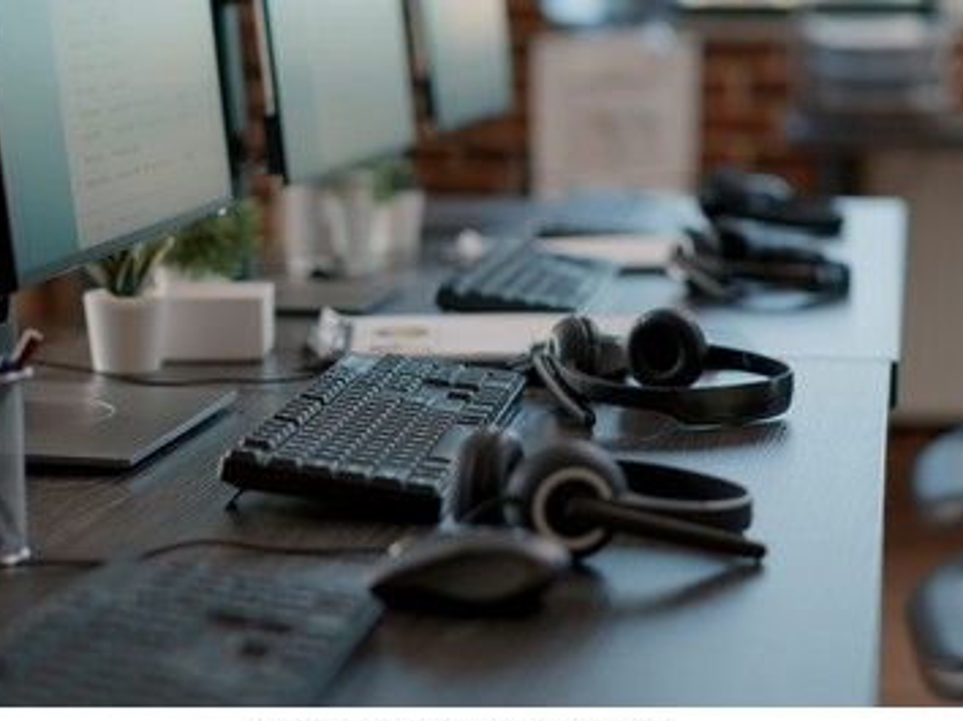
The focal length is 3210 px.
foreground pick, the second black keyboard located at x=374, y=433 vs the black keyboard located at x=172, y=643	The black keyboard
the black headset located at x=597, y=496 length	0.19 m
lens-to-black headset located at x=597, y=496 distance	1.98 m
the headset ear cup located at x=559, y=488 aperture needed	0.07 m
